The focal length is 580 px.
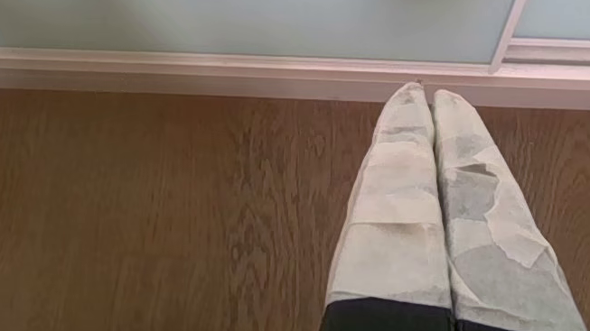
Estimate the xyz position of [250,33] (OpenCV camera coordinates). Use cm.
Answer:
(-5.1, -15.8, 70.5)

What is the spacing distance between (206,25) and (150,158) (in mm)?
215

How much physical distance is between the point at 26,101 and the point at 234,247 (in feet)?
1.213

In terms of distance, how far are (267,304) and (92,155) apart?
0.315 m

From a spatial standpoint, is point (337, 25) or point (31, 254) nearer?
point (337, 25)

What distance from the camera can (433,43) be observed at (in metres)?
0.684

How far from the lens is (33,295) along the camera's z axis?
771 mm

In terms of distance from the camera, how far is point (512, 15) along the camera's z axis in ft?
1.998

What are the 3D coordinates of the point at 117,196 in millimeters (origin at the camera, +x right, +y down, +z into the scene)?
(-228, 39, 804)

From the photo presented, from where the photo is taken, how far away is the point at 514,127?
78.1 centimetres

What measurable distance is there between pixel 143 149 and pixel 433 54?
409 mm

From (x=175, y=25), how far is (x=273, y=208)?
0.258m

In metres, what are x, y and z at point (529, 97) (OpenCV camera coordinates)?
(0.323, -0.093, 0.766)

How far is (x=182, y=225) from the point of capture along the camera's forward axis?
781mm

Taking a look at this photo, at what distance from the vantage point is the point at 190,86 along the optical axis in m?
0.822

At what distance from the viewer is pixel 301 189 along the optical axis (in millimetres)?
780

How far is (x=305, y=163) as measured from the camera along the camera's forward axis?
791 mm

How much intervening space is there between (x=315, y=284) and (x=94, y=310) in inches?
10.66

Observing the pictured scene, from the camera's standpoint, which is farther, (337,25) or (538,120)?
(538,120)

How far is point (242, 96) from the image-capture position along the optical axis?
83.0 centimetres
